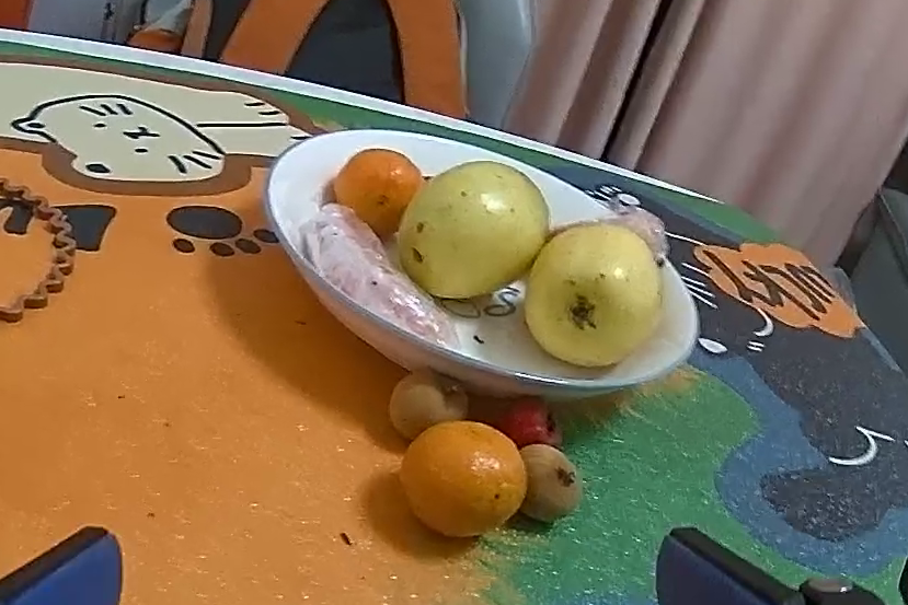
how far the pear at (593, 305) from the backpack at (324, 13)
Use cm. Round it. I get 59 centimetres.
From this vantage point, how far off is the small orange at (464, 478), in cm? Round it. I'd say 25 centimetres.
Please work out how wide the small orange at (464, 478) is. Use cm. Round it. 4 centimetres wide.
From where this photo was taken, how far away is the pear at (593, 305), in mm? Close to 318 millimetres.
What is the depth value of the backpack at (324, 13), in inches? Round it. About 31 inches.
